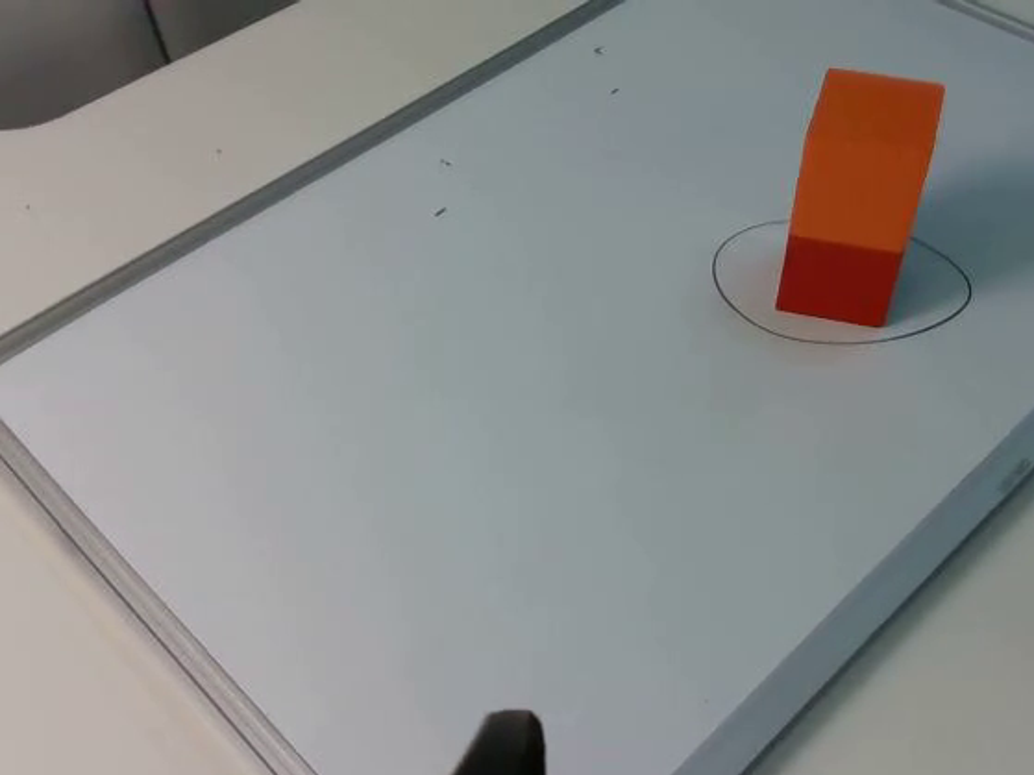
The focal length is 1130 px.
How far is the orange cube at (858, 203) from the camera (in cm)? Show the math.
True span ≈ 10.6 cm
Opposite edges: (837, 319), (882, 77)
Span in the image = sqrt((882 - 837)^2 + (319 - 77)^2) = 246 px
Distance = focal length * true span / span in the image = 1130 * 10.6 / 246 = 48.7 cm
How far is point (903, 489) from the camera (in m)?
0.470
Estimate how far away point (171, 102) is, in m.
0.681
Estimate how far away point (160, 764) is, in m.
0.409
